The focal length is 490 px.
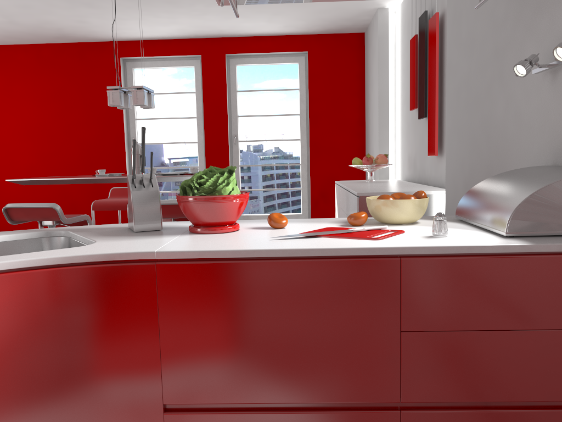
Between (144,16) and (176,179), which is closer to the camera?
(176,179)

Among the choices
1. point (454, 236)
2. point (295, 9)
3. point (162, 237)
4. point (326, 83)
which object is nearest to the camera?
point (454, 236)

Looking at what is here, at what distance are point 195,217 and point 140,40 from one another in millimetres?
5170

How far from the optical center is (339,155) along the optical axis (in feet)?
19.7

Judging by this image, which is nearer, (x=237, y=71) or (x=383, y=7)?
(x=383, y=7)

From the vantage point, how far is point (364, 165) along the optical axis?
431 cm

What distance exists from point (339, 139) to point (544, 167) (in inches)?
179

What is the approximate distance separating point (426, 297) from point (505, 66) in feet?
4.06

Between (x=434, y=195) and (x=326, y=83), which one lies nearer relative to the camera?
(x=434, y=195)

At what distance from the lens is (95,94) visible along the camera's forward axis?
6.03 m

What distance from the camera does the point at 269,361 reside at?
1218 millimetres

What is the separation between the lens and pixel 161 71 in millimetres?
6100

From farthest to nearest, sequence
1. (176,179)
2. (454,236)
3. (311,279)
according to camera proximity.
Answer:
(176,179) > (454,236) > (311,279)

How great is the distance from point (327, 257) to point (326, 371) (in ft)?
0.94

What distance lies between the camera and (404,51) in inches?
184

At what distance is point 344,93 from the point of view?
19.5 feet

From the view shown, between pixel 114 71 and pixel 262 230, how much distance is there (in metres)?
5.22

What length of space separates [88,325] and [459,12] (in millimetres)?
2300

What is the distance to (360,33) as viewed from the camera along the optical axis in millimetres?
5853

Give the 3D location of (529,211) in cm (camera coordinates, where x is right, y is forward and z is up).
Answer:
(64, 125, 0)

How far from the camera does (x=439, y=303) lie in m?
1.19

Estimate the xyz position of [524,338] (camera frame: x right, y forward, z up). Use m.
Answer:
(0.60, 1.19, -0.31)

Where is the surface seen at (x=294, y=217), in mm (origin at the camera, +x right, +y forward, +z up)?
(179, 6220, -81)
